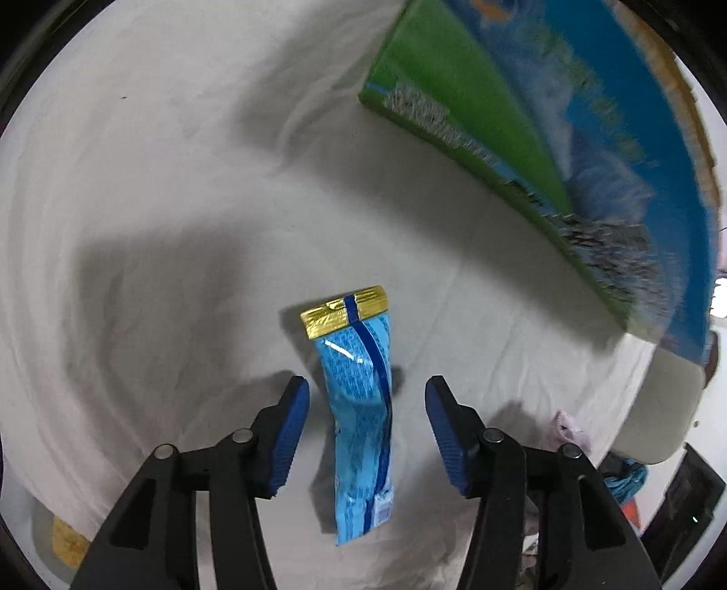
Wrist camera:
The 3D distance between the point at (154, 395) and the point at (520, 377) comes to 26.0 cm.
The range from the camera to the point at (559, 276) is 18.2 cm.
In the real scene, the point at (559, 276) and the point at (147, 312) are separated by 28.4 cm, point to point.
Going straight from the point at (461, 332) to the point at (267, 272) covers 12.0 cm.
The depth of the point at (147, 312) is 12.2 cm.
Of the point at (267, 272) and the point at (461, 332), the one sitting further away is the point at (461, 332).
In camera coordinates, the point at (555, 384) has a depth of 20.7 cm.
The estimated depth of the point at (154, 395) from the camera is 13.1 cm.
